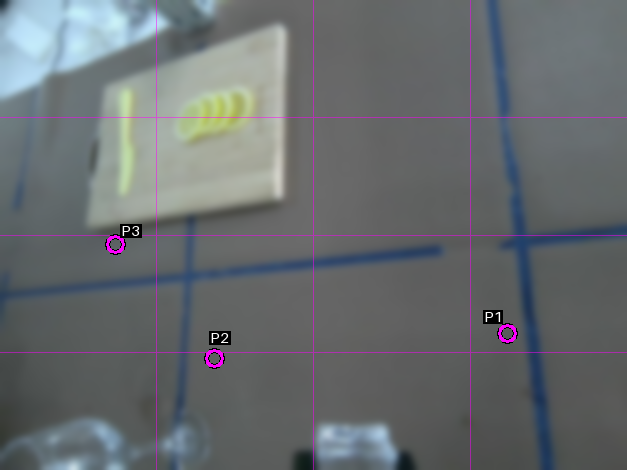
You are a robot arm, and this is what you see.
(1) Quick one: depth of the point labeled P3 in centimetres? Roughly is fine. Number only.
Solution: 66
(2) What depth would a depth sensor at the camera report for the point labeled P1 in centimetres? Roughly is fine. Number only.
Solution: 41
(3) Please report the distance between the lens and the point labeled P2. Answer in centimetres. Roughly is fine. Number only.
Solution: 54
